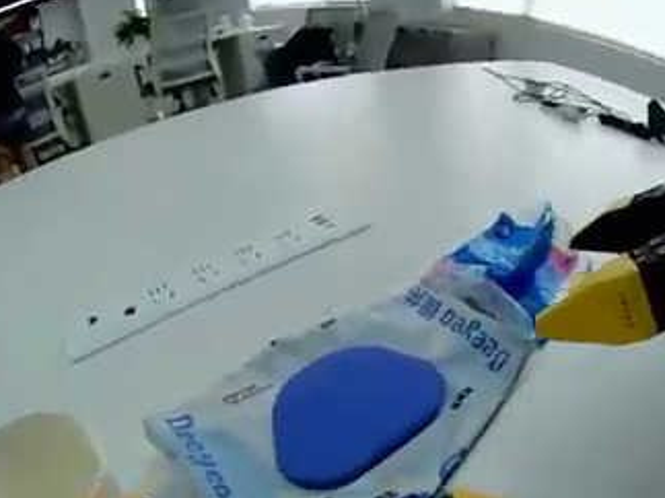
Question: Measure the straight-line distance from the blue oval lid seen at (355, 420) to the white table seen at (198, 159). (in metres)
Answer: ~0.482 m

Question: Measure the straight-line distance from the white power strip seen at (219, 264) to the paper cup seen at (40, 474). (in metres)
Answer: ~0.252 m

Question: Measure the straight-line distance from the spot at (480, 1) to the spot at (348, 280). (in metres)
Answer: ~2.568 m

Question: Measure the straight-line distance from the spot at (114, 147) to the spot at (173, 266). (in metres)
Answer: ~0.474 m

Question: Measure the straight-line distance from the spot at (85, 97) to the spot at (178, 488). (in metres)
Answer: ~2.857 m

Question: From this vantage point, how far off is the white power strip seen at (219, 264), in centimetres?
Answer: ~37.3 cm

